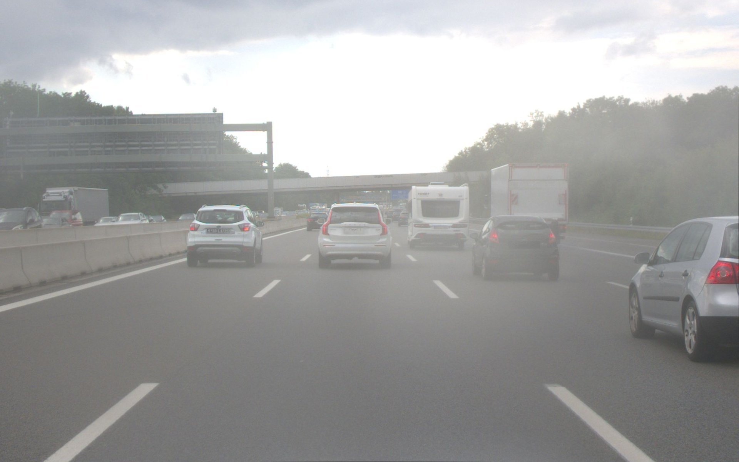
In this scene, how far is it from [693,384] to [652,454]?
3.76 m

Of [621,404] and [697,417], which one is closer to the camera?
[697,417]

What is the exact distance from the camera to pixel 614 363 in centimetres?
1343

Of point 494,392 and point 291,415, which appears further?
point 494,392

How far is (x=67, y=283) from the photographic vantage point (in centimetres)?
2689

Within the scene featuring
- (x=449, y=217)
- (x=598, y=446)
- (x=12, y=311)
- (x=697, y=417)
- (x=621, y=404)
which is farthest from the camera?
(x=449, y=217)

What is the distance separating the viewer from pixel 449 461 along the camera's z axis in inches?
316

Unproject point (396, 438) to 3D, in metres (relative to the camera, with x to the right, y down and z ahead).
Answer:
(0.20, 1.42, 8.87)

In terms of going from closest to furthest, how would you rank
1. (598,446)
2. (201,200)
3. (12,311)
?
(598,446) → (12,311) → (201,200)

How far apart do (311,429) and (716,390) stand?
393 cm

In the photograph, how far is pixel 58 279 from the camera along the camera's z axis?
27.6 metres

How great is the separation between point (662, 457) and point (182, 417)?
357 cm

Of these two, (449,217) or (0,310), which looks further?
(449,217)

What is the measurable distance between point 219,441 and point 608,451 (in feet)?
8.39

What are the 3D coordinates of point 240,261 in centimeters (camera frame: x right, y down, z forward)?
(-326, 90, 3389)

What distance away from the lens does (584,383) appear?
1171 cm

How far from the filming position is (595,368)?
509 inches

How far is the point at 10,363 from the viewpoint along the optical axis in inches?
515

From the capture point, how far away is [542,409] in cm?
1021

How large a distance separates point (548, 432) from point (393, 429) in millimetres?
1079

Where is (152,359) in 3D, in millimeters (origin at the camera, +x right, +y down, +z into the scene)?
(-2192, 1352, 13485)

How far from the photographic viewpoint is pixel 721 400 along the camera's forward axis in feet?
35.1

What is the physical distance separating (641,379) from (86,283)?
16.7 m
